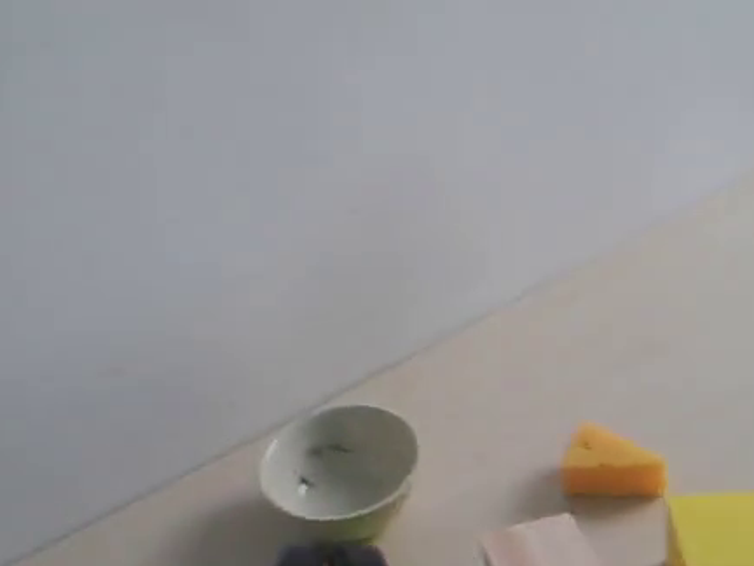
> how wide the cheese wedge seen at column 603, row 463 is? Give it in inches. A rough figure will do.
2
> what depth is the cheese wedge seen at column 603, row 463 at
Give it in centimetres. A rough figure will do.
63
